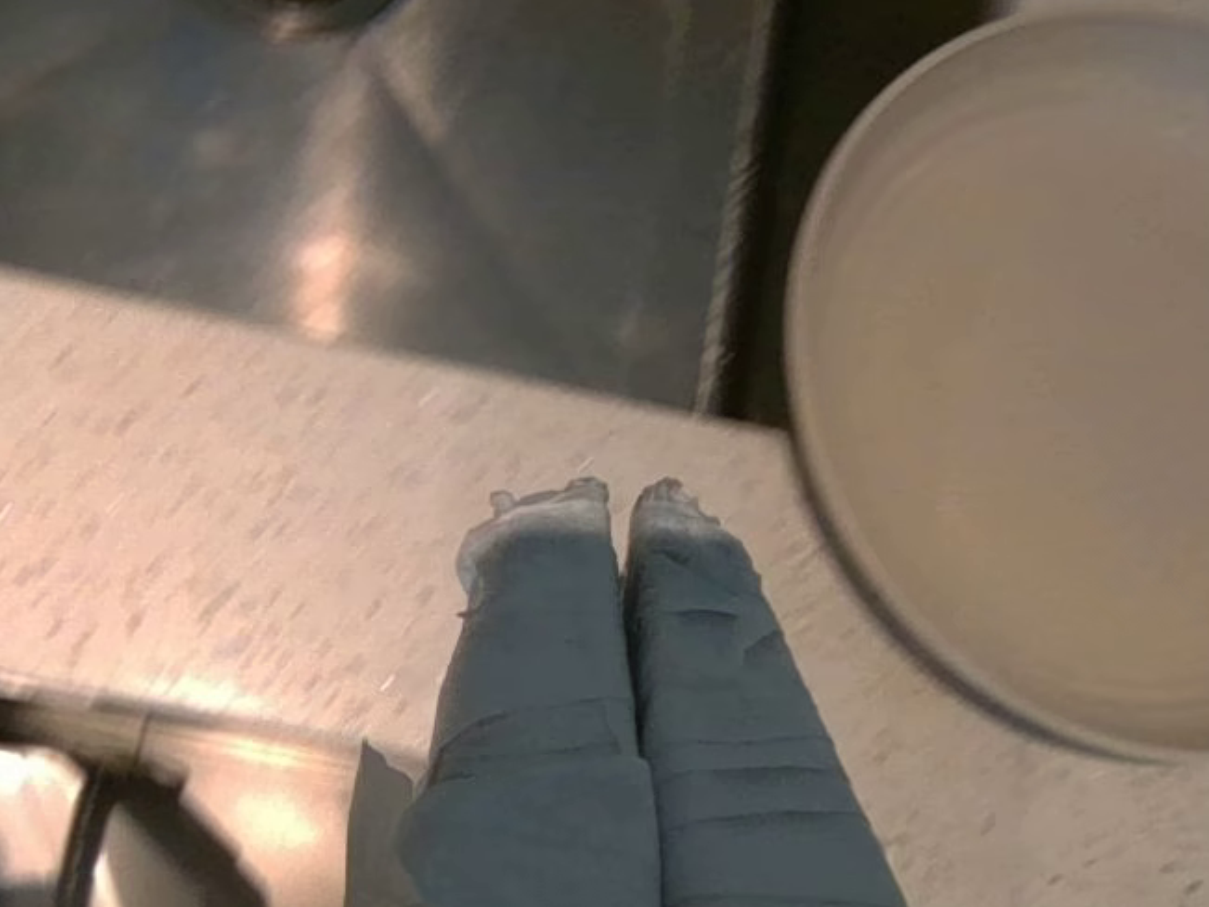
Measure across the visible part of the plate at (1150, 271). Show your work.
Real span ≈ 19.6 cm
Edge pixels: (1139, 13), (1173, 752)
Span in the image = sqrt((1173 - 1139)^2 + (752 - 13)^2) = 740 px
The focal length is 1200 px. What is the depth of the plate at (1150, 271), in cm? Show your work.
Depth = focal length * real span / span in the image = 1200 * 19.6 / 740 = 31.8 cm
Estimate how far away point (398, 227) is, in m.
0.558
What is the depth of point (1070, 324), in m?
0.322
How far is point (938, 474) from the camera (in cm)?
31.0
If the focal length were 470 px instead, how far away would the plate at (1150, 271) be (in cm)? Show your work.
Depth = focal length * real span / span in the image = 470 * 19.6 / 740 = 12.4 cm
